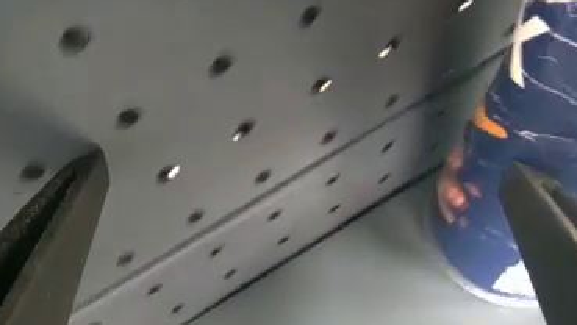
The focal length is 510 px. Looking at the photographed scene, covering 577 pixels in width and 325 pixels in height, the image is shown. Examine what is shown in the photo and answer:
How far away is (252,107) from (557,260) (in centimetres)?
8.0

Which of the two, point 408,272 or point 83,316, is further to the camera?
point 408,272

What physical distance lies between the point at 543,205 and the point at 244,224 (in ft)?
0.314

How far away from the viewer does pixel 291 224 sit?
0.194 metres

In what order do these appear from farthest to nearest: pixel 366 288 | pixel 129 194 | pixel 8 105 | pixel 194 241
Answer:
pixel 366 288, pixel 194 241, pixel 129 194, pixel 8 105

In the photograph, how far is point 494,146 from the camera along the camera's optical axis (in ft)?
0.507

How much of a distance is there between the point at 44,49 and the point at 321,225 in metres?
0.136

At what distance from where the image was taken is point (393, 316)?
0.200 m

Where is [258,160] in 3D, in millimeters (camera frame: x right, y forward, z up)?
(-9, 157, 0)

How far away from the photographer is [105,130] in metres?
0.116

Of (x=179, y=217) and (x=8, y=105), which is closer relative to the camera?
(x=8, y=105)

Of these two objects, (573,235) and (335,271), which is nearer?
(573,235)

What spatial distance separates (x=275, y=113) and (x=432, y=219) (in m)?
0.097

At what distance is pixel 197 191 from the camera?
0.496 feet

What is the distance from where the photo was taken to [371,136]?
18.3cm

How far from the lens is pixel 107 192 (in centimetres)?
12.4

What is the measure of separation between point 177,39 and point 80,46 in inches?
0.80

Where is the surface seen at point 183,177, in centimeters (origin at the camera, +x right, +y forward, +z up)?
(-2.9, 14.3, -0.4)

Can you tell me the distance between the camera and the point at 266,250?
0.198 meters

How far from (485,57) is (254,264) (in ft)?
0.374

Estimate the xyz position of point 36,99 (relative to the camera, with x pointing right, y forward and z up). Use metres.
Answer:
(-0.049, 0.100, 0.012)

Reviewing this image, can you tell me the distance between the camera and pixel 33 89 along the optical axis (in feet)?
0.324

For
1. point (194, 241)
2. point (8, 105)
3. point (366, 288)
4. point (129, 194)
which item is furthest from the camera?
point (366, 288)
